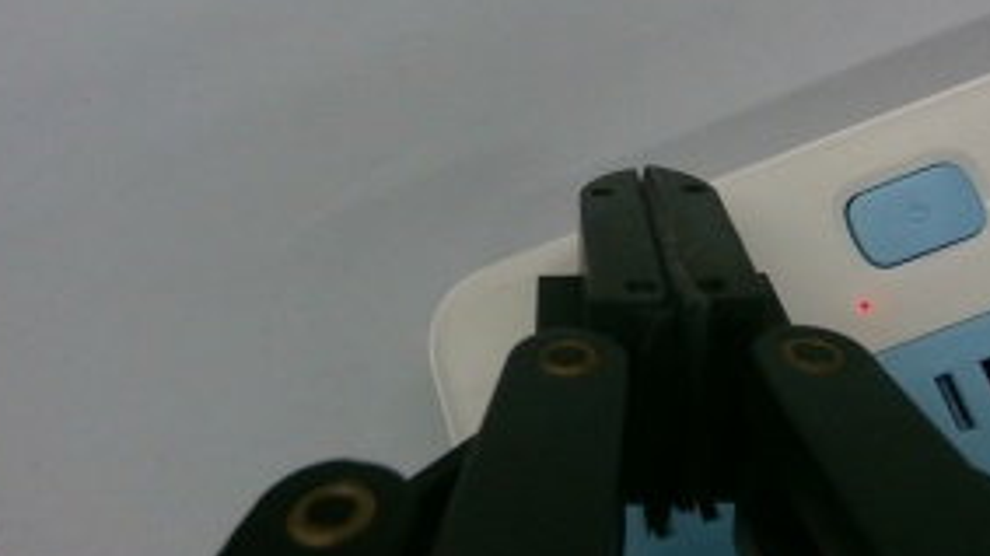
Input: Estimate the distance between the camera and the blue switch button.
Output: 4.2 inches
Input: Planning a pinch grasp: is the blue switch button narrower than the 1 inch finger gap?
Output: yes
